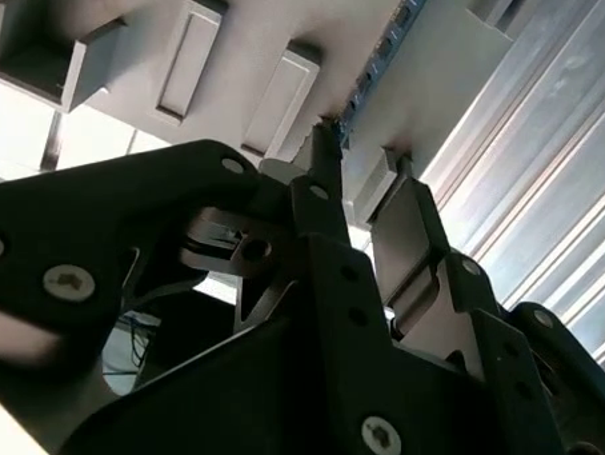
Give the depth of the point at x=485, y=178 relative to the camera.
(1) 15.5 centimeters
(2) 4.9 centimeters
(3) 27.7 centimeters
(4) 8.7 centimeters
3
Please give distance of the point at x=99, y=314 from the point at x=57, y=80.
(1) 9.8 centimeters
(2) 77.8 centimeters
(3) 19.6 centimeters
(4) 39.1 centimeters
3
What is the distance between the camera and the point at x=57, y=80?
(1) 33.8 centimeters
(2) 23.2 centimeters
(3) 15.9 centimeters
2
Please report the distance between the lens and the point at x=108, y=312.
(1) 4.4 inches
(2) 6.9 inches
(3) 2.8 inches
3
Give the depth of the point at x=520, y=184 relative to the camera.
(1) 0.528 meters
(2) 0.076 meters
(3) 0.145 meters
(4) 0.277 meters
4
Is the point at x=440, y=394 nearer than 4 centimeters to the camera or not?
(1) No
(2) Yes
1
